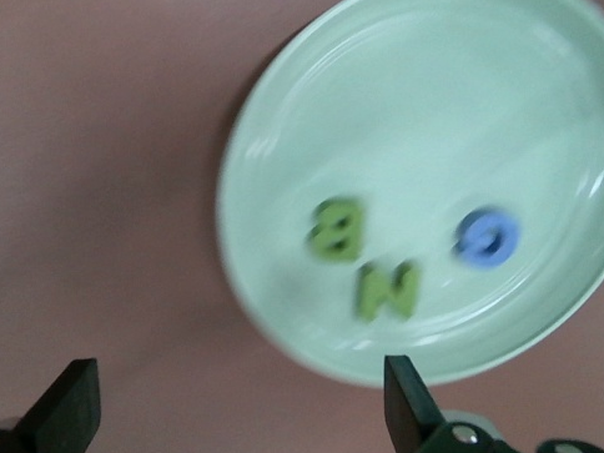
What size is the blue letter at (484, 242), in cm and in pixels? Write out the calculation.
True span ≈ 3.1 cm
Opposite edges: (473, 265), (500, 210)
Span in the image = √((500 - 473)² + (265 - 210)²) = 61 px
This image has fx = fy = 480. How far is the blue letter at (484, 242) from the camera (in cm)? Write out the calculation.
Distance = focal length · true span / span in the image = 480 · 3.1 / 61 = 24.4 cm
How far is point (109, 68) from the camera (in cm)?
20.7
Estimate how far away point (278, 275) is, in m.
0.233
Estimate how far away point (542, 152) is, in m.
0.235
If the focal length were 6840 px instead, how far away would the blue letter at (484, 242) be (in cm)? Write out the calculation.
Distance = focal length · true span / span in the image = 6840 · 3.1 / 61 = 347.6 cm
